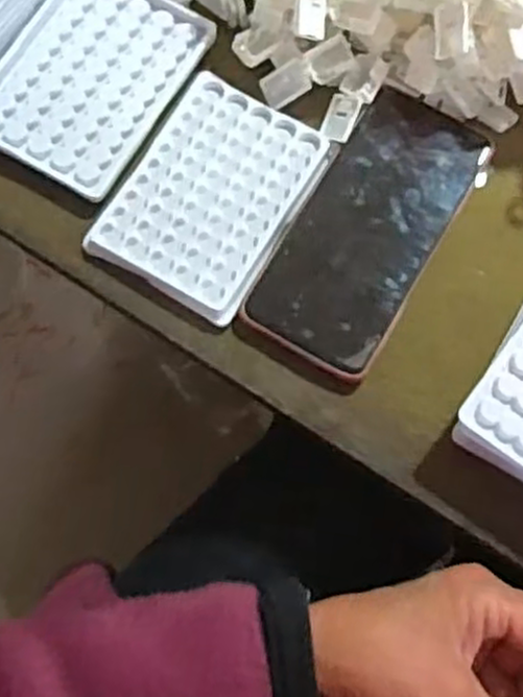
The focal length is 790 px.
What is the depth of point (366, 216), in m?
0.435
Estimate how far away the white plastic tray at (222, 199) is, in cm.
44.4
